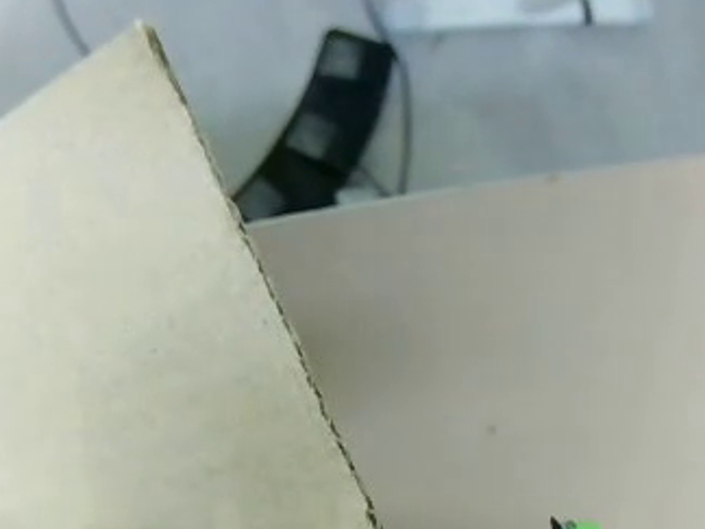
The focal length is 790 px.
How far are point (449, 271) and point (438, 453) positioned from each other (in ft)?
0.19

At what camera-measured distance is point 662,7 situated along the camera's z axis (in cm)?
123.0

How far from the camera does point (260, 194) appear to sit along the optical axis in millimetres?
1029

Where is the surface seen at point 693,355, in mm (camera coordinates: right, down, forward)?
(123, 30, 268)

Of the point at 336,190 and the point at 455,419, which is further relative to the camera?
the point at 336,190

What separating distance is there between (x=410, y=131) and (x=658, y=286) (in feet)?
2.99

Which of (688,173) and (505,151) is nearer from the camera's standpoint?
(688,173)

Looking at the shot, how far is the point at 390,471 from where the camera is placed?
0.24 meters

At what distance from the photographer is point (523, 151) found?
1170mm

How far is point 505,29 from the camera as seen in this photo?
3.812ft

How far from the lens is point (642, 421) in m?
0.26

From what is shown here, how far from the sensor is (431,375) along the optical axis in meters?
0.24

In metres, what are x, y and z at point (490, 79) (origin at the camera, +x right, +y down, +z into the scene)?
(0.207, -0.280, 1.164)

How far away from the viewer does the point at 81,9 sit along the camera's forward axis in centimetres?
100.3

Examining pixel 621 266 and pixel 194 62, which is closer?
pixel 621 266

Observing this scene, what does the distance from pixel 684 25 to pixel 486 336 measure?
1.20 metres

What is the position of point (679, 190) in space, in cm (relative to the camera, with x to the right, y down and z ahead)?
(11.6, -2.9, 26.6)

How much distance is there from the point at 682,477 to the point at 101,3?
97.6 cm

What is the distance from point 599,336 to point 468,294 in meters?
0.05

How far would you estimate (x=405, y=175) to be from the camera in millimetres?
1148
